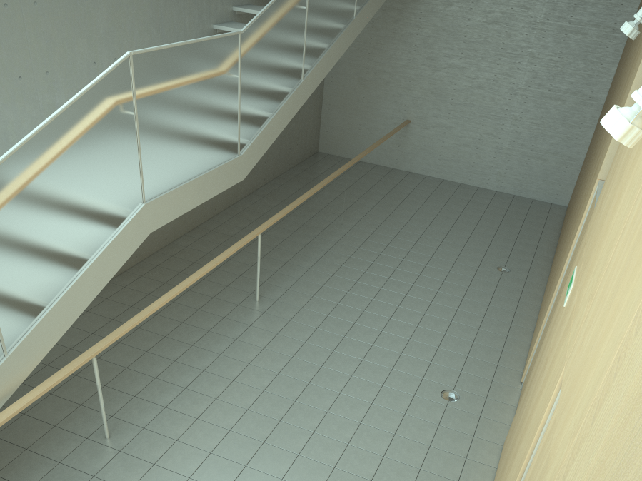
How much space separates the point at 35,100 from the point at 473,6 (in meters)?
7.33

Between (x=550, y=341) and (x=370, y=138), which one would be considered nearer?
(x=550, y=341)

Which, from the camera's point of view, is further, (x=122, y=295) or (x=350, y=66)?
(x=350, y=66)

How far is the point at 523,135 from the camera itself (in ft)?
36.3

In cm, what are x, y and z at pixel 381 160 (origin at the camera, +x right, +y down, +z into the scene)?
(113, -141, 1217)

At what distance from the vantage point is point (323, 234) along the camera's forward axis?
29.5 ft

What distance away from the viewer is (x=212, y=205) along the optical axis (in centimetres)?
912

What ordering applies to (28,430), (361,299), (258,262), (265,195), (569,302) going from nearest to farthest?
1. (569,302)
2. (28,430)
3. (258,262)
4. (361,299)
5. (265,195)

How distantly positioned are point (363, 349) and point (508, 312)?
2125 mm

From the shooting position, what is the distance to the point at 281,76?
267 inches

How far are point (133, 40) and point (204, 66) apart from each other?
6.40ft

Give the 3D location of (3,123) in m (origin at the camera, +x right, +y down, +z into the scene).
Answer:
(-2.66, -0.93, 5.56)

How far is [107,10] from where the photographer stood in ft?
21.6

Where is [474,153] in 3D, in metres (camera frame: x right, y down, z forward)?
(2.68, -1.43, 11.48)

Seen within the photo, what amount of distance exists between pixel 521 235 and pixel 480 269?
1.61 m

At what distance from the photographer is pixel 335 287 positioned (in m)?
7.54

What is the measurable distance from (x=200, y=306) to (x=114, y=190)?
97.9 inches

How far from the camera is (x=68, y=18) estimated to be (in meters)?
6.12

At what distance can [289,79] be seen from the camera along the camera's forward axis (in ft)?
22.9

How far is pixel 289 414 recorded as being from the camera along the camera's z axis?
17.1 ft

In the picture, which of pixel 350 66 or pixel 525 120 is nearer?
pixel 525 120

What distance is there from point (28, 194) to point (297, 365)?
2986 millimetres

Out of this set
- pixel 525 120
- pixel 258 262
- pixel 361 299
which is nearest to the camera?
pixel 258 262
